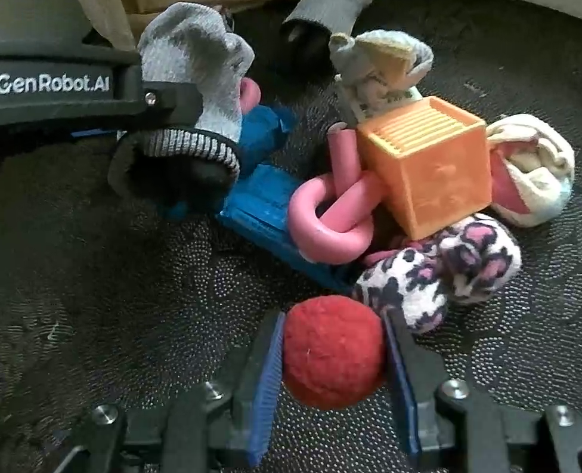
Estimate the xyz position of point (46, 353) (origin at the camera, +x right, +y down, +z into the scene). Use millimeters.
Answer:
(-201, 95, 239)

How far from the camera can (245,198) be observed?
0.229 metres

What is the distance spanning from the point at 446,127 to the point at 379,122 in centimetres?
4.0

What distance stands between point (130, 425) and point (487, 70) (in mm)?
323

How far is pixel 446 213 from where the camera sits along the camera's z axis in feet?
0.585

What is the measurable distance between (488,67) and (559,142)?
0.124 meters

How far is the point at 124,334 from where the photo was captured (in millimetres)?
230

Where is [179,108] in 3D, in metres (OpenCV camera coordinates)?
(-0.048, -0.054, 0.145)

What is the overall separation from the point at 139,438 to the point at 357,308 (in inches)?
3.02

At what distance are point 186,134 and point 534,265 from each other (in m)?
0.203

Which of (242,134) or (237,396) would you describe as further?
(242,134)

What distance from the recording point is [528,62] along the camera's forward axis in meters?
0.244

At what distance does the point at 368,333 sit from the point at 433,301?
6.8 centimetres

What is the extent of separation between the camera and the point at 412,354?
0.092 meters

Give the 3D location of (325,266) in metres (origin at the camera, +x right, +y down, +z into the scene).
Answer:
(0.018, 0.016, 0.194)

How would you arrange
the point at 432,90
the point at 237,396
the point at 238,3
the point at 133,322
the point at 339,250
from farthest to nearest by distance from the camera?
the point at 238,3
the point at 432,90
the point at 133,322
the point at 339,250
the point at 237,396

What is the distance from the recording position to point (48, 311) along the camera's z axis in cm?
25.5

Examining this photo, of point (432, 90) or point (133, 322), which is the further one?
point (432, 90)

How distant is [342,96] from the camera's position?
0.218 meters

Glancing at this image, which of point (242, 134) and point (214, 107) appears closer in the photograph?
point (214, 107)

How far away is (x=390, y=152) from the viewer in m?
0.162

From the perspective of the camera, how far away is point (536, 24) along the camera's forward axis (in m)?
0.262

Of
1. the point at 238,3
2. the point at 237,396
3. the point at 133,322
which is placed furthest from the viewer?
the point at 238,3
